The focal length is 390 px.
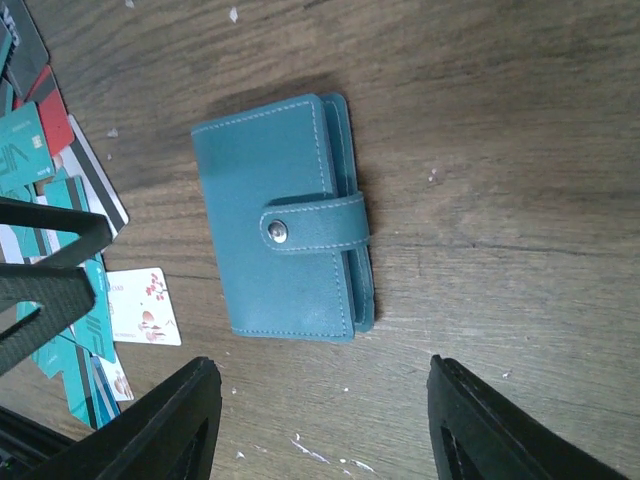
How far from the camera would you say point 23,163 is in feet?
0.995

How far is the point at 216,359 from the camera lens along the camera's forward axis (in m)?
0.243

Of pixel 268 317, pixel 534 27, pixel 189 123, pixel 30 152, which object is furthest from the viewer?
pixel 30 152

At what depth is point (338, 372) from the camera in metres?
0.197

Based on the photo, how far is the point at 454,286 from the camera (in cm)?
15.7

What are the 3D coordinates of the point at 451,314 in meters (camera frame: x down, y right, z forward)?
(0.031, 0.055, 0.160)

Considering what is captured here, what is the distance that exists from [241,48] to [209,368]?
5.95 inches

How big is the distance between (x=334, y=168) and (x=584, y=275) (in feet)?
0.326

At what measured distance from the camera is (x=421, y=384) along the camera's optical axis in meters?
0.175

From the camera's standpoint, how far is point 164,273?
0.250 m

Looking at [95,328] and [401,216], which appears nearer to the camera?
[401,216]

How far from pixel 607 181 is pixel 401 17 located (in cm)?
9.1

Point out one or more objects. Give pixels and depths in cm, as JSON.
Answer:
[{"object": "cards", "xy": [30, 150], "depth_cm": 29.4}, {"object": "white-pink card", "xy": [140, 305], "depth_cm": 27.0}]

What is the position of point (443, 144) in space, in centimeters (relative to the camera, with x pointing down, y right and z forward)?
(-3.6, 4.7, 14.7)

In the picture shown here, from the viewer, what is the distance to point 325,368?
7.88 inches

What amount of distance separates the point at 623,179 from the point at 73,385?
1.379 ft

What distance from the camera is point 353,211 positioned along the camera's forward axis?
0.511ft

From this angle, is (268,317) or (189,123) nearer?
(268,317)
